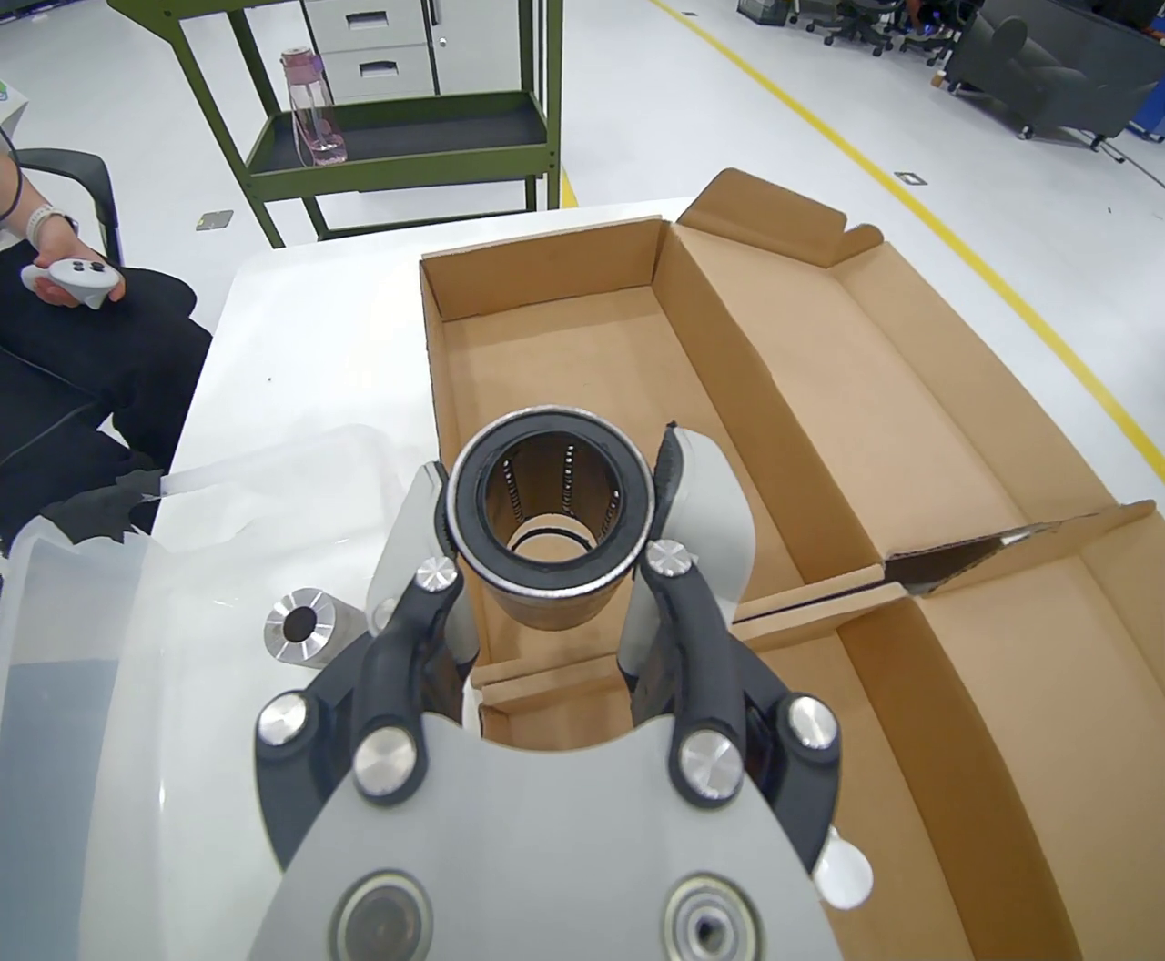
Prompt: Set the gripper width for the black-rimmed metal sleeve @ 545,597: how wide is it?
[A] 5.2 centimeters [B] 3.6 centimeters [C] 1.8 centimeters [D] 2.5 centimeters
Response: [A]

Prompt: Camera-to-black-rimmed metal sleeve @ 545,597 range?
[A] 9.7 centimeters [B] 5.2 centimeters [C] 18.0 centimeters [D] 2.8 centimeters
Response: [A]

